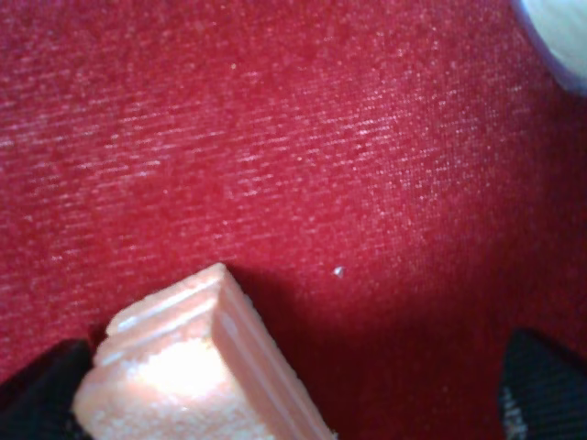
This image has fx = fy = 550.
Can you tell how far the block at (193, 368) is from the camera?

9.2 cm

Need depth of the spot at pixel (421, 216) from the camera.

12.0 cm

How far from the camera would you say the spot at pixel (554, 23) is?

9.9 cm

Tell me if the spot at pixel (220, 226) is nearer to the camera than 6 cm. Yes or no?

no

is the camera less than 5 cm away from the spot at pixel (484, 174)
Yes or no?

no

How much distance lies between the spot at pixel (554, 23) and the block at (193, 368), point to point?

8.6 cm

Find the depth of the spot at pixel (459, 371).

13.4 cm

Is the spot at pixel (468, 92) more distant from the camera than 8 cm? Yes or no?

yes

